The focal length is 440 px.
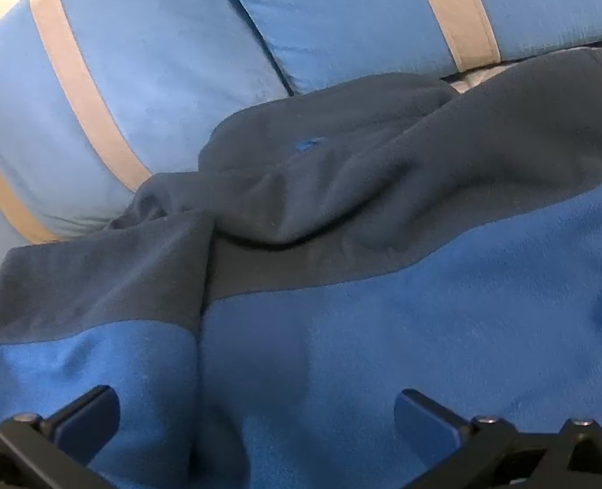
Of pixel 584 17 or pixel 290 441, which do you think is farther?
pixel 584 17

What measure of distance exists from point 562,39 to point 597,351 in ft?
0.934

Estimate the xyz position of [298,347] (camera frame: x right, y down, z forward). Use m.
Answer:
(-0.001, 0.060, 0.252)

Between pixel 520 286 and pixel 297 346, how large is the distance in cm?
13.1

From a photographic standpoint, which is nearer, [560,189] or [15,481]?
[15,481]

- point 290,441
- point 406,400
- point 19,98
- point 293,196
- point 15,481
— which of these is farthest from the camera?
point 19,98

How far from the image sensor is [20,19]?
384mm

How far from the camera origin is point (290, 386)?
0.759 ft

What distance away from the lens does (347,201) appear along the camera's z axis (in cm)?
26.4

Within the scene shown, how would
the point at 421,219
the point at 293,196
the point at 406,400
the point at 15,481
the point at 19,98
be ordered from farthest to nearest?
1. the point at 19,98
2. the point at 293,196
3. the point at 421,219
4. the point at 406,400
5. the point at 15,481

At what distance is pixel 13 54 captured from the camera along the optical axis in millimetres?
399

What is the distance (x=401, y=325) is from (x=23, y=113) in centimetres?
47.4

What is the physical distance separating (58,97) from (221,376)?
14.63 inches

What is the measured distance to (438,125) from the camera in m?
0.228

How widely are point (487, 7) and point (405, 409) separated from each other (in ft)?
1.092

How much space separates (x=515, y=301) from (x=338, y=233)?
4.82 inches

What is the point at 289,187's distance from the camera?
29.7cm

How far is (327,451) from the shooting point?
7.48 inches

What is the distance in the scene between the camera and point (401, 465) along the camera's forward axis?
0.170 m

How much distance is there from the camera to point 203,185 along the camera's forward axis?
0.314m

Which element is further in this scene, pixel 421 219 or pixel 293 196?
pixel 293 196

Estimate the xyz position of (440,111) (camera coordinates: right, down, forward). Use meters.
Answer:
(0.079, -0.075, 0.229)

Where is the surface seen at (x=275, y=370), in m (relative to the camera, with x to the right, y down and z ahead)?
(-0.014, 0.073, 0.243)
